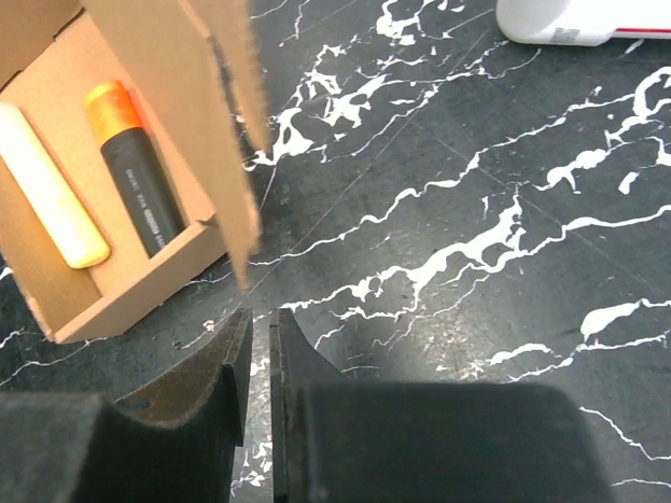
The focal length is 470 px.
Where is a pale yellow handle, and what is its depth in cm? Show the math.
Position in the image: (65, 218)
Edges: (24, 193), (60, 171)
Span in pixels = sqrt((60 - 24)^2 + (193 - 171)^2) = 42 px
True span ≈ 2.3 cm
Depth = focal length * true span / span in pixels = 470 * 2.3 / 42 = 25.7 cm
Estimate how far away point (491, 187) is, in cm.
22.7
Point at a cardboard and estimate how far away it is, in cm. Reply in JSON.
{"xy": [24, 53], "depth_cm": 28.7}
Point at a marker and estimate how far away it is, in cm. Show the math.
Position in the image: (128, 151)
Edges: (112, 176), (157, 156)
Span in pixels = sqrt((157 - 112)^2 + (176 - 156)^2) = 49 px
True span ≈ 2.6 cm
Depth = focal length * true span / span in pixels = 470 * 2.6 / 49 = 24.9 cm
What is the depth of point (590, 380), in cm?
20.5
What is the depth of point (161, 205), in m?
0.246
